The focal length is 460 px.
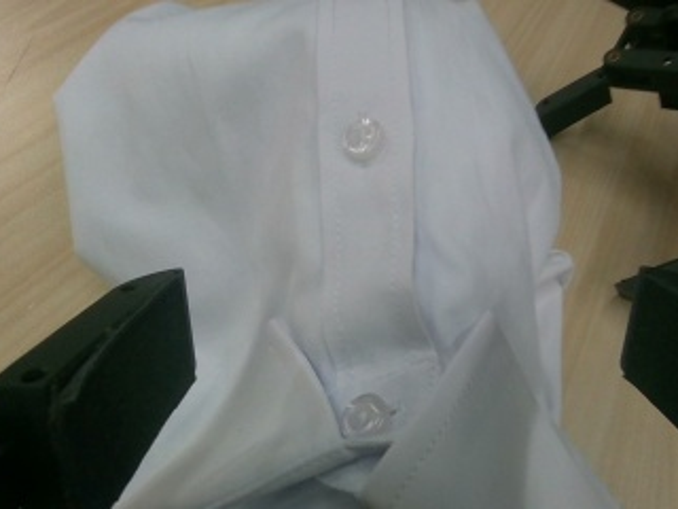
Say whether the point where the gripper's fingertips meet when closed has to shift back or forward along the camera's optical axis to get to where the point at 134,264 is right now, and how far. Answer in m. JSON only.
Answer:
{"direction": "forward", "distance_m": 0.035}

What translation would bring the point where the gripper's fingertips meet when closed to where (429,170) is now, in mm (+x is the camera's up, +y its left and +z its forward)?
(27, -7, 2)

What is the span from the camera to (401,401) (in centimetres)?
9.6

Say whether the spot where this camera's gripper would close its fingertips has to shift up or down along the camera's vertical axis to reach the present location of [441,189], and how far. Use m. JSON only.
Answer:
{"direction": "up", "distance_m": 0.022}

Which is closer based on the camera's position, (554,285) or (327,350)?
(327,350)

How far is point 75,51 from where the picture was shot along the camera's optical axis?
22.7cm

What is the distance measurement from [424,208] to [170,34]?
0.103m

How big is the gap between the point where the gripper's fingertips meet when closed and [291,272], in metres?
0.030

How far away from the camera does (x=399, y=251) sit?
106 mm

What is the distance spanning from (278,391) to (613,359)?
0.153m

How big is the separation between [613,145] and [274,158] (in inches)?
8.65

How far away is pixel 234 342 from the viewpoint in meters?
0.138

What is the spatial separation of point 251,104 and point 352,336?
0.252 ft

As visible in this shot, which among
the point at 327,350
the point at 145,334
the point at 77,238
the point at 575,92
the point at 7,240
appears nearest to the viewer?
the point at 145,334

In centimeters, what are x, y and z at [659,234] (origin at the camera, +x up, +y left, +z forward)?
(1.0, -16.7, 22.9)

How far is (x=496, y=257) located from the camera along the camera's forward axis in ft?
0.367

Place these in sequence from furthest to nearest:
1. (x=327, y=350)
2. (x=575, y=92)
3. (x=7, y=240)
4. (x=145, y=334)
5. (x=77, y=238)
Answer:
(x=575, y=92) > (x=7, y=240) > (x=77, y=238) > (x=327, y=350) > (x=145, y=334)

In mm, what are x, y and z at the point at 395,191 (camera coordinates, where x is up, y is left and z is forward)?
(15, -14, 110)

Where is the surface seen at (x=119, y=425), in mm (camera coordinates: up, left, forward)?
(-25, 32, 69)

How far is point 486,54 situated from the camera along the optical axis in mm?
138

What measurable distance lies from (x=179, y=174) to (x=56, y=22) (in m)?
0.154

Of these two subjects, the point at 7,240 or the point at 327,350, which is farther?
the point at 7,240

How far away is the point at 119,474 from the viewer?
0.223ft

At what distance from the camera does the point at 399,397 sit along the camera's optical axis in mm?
97

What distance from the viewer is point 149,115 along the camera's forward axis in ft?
0.493

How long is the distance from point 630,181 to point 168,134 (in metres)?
0.236

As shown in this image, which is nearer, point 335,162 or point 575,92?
point 335,162
